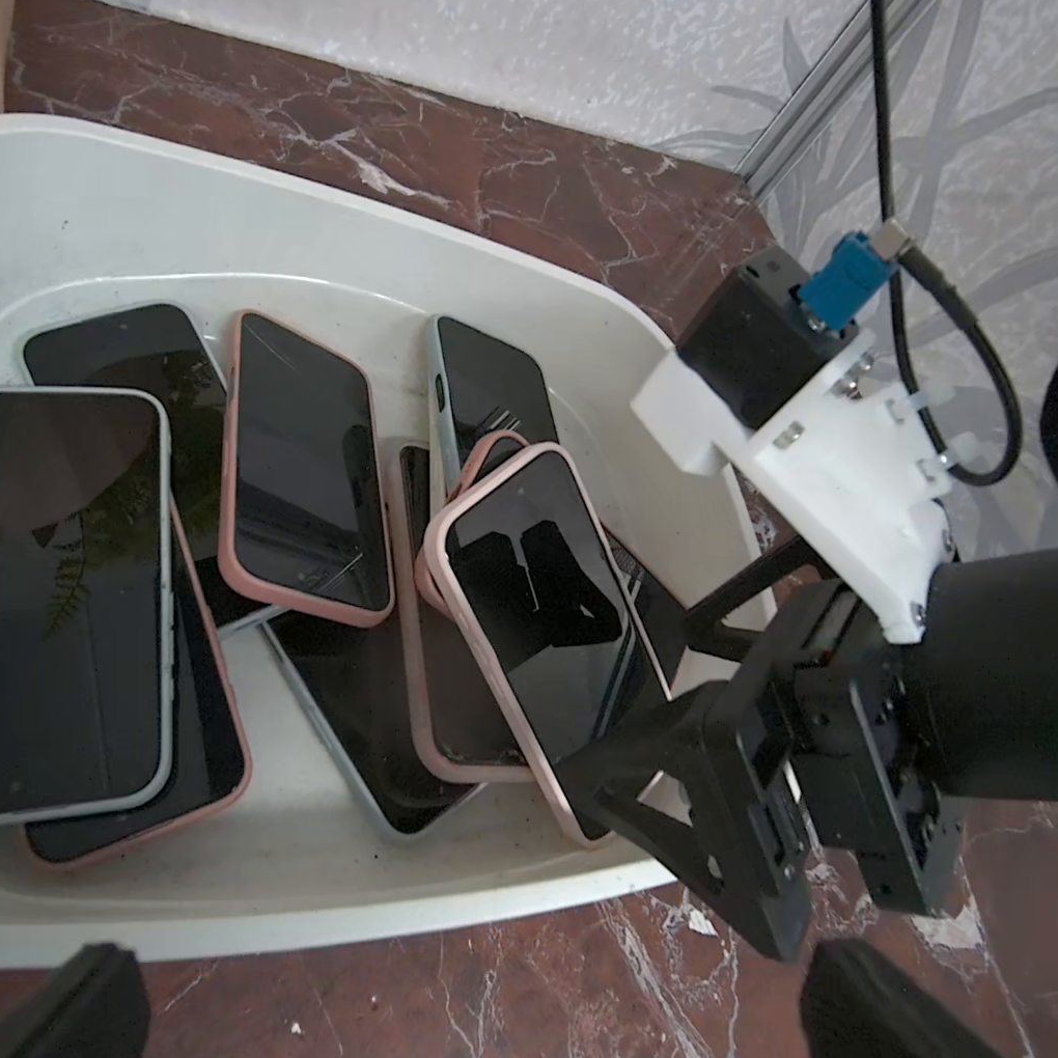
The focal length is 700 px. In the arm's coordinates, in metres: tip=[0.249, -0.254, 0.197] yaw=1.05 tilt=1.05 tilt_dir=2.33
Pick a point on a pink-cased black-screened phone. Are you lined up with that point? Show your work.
Pink-cased black-screened phone: at (306, 557)
Spot straight below the gripper: (233, 994)
Gap right in the image ≈ 0.000 m
Gap up in the image ≈ 0.142 m
Image right, in the arm's axes = (cos(yaw), sin(yaw)) = (cos(1.05), sin(1.05)) = (0.498, 0.867)
Image up, in the arm's axes = (-sin(yaw), cos(yaw)) = (-0.867, 0.498)
Move = gap right × image right + gap up × image up = 0.000 × (0.498, 0.867) + 0.142 × (-0.867, 0.498) = (-0.123, 0.071) m
New position = tip + move = (0.249, -0.254) + (-0.123, 0.071) = (0.126, -0.183) m
Distance to move = √((-0.123)² + 0.071²) = 0.142 m
Lined up (within 0.02 m)? 0.142 ≥ 0.02, so no
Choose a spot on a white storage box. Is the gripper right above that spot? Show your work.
White storage box: at (30, 220)
Spot straight below the gripper: (233, 994)
Gap right in the image ≈ -0.128 m
Gap up in the image ≈ 0.257 m
Image right, in the arm's axes = (cos(yaw), sin(yaw)) = (cos(1.05), sin(1.05)) = (0.498, 0.867)
Image up, in the arm's axes = (-sin(yaw), cos(yaw)) = (-0.867, 0.498)
Move = gap right × image right + gap up × image up = -0.128 × (0.498, 0.867) + 0.257 × (-0.867, 0.498) = (-0.287, 0.017) m
New position = tip + move = (0.249, -0.254) + (-0.287, 0.017) = (-0.038, -0.237) m
Distance to move = √((-0.287)² + 0.017²) = 0.288 m
Lined up (within 0.02 m)? 0.288 ≥ 0.02, so no
